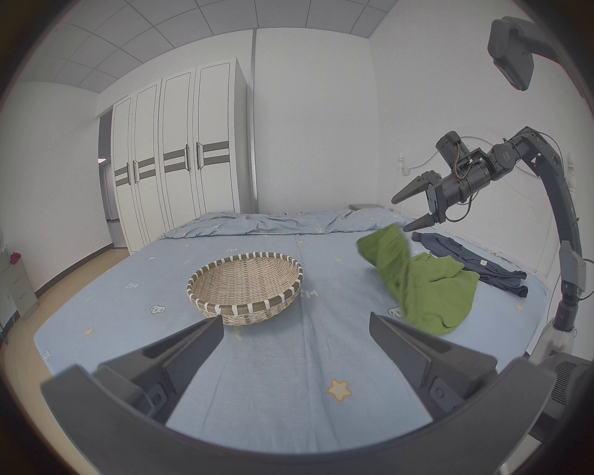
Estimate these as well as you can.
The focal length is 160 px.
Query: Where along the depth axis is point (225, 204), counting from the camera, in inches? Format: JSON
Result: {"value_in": 53.2}
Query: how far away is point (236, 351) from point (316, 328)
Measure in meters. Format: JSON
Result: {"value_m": 0.164}
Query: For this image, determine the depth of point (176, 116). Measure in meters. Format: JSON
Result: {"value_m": 1.018}
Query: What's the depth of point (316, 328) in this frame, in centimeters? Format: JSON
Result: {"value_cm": 30.3}
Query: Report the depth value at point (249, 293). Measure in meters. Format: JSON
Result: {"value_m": 0.416}
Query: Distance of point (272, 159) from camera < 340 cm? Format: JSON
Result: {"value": true}
